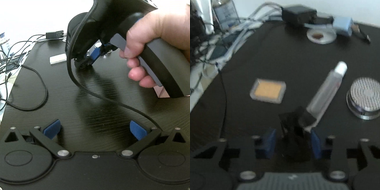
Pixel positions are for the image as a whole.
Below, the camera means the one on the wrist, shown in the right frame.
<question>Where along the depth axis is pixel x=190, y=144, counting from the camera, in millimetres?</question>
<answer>About 188mm</answer>
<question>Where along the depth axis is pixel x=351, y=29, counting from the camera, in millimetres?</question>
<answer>About 249mm</answer>
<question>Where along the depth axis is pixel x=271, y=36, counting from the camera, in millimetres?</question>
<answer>About 306mm</answer>
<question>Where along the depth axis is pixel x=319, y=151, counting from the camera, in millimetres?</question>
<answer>About 84mm</answer>
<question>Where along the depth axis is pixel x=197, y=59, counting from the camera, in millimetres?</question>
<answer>About 352mm</answer>
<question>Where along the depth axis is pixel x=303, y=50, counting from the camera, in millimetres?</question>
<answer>About 261mm</answer>
